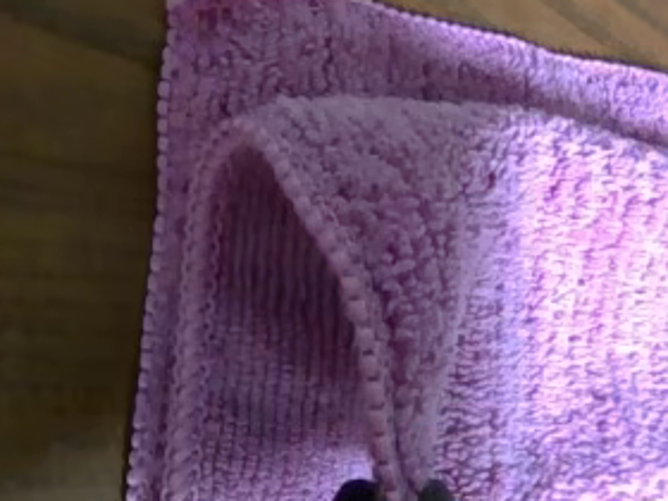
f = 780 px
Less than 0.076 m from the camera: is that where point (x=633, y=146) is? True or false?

false

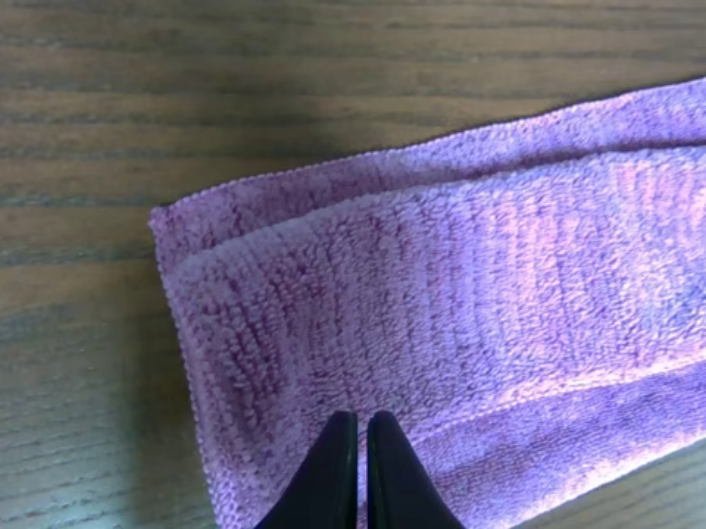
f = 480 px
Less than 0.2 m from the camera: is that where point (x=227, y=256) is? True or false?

true

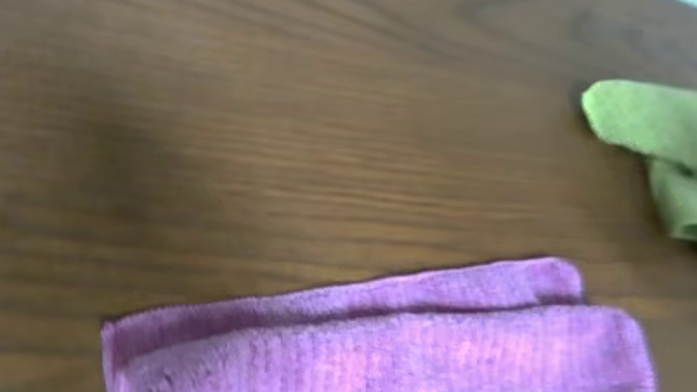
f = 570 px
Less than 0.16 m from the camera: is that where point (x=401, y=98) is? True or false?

false

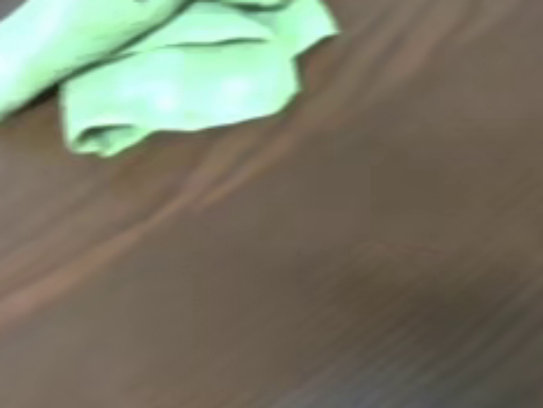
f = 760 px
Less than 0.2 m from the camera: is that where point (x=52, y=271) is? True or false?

false

